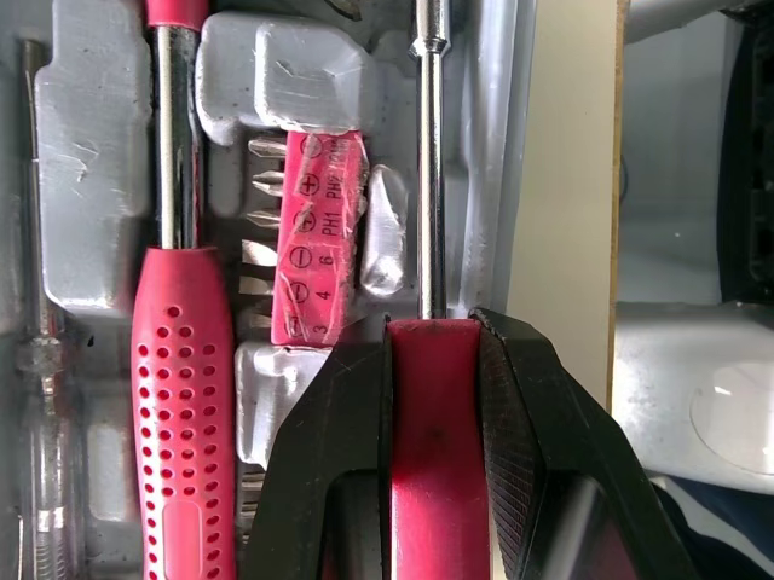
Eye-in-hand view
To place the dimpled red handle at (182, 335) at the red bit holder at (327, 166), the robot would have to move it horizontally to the right in the image.
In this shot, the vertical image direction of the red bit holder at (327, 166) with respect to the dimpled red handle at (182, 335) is up.
